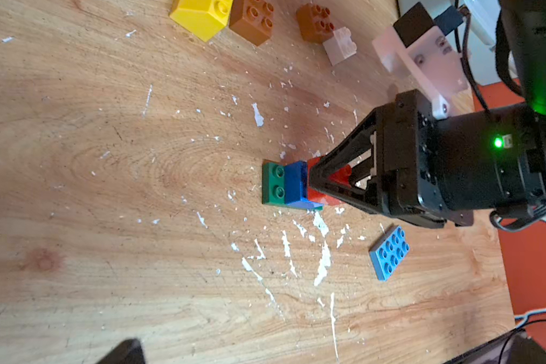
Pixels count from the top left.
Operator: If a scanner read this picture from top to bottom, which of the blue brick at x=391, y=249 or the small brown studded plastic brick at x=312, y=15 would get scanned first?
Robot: The small brown studded plastic brick
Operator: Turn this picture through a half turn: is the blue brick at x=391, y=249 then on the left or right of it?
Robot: Left
